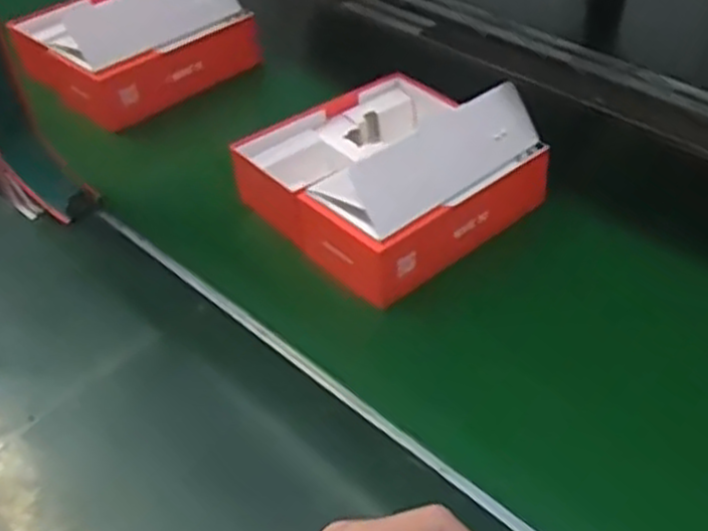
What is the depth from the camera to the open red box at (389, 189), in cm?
62.5
